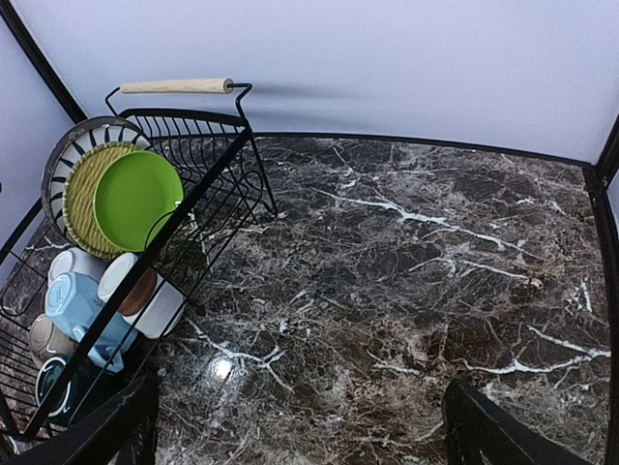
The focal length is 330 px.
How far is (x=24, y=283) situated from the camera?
1.795ft

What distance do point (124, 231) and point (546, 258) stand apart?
574mm

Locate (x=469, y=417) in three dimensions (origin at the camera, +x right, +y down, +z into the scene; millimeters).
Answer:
(48, 52, 75)

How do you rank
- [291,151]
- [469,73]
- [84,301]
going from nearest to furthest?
[84,301] → [469,73] → [291,151]

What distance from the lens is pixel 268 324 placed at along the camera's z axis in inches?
14.82

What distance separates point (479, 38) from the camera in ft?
1.118

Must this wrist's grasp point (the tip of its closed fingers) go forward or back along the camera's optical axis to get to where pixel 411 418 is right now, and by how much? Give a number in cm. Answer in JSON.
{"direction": "forward", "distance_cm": 18.4}

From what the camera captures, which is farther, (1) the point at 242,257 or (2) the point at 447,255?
(1) the point at 242,257

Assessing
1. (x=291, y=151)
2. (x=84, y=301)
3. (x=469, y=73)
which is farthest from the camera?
(x=291, y=151)

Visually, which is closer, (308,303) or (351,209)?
(308,303)

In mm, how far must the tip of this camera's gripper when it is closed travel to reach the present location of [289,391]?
257

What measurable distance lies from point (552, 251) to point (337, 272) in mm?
278

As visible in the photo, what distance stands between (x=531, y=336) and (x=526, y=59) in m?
0.352

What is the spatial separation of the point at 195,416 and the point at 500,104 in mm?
582

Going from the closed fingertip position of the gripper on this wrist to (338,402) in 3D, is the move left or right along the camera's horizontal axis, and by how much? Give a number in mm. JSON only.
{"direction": "right", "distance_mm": 38}

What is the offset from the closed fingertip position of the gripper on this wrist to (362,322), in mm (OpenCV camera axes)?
(67, 45, 257)

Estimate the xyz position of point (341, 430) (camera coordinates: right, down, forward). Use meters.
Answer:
(0.041, 0.195, 0.287)

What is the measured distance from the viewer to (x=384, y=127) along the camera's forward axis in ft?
1.714

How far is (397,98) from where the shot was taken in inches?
18.45

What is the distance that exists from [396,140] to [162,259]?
40.8 cm

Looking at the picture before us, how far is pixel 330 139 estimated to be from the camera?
53.9cm

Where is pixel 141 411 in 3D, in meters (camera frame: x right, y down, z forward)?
(-0.047, 0.052, 0.080)

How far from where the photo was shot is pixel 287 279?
0.405 meters

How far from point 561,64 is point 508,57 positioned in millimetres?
80

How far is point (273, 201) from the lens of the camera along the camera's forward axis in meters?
0.461

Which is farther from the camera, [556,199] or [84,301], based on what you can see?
[556,199]

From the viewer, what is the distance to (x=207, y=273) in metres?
0.440
